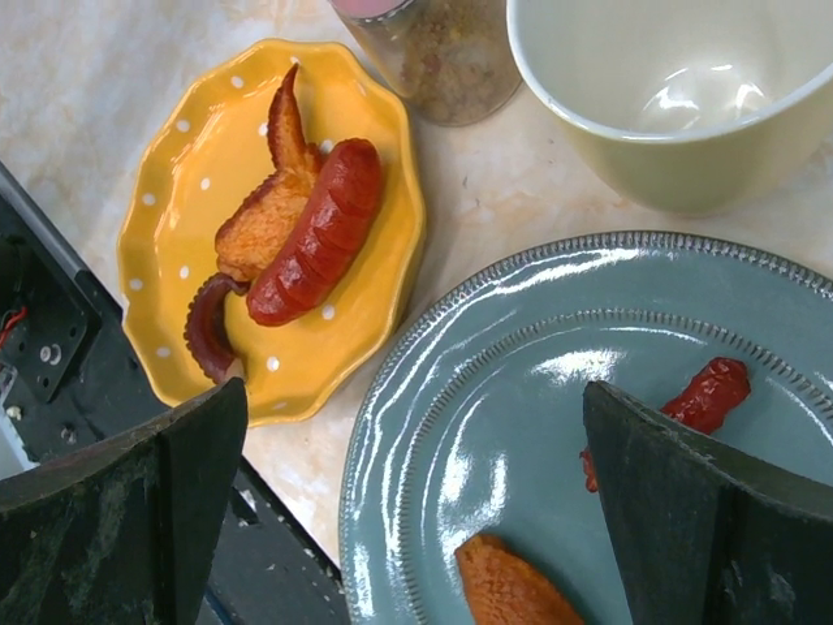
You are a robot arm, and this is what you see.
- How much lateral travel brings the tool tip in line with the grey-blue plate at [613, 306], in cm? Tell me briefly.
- 7.1 centimetres right.
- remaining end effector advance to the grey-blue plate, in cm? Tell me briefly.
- About 5.3 centimetres, forward only.
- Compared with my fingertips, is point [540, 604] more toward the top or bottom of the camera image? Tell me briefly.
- Point [540, 604] is nearer the bottom of the camera image than the fingertips.
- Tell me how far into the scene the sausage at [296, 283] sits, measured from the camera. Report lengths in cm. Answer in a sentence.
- It's about 24.6 centimetres away.
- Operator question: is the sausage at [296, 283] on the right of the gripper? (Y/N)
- N
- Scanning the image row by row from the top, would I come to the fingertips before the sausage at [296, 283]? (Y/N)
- N.
